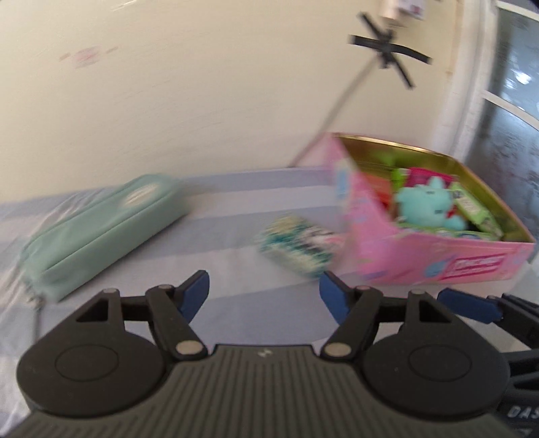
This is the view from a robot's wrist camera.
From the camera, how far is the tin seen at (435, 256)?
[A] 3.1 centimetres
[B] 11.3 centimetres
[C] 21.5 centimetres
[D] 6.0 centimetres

[C]

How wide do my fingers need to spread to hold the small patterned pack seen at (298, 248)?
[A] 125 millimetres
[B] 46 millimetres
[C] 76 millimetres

[C]

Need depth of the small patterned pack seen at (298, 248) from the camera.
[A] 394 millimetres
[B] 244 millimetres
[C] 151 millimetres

[B]

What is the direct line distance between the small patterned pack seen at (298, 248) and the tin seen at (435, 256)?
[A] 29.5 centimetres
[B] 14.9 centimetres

[B]

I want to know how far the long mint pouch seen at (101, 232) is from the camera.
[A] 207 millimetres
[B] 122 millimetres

[A]

